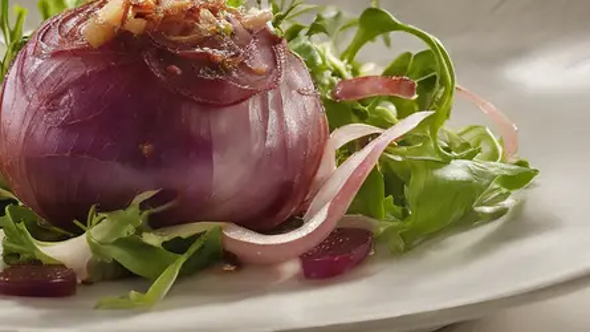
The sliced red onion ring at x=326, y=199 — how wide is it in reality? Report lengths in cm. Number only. 0.7
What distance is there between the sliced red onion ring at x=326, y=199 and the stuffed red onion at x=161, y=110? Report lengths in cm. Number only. 4.4
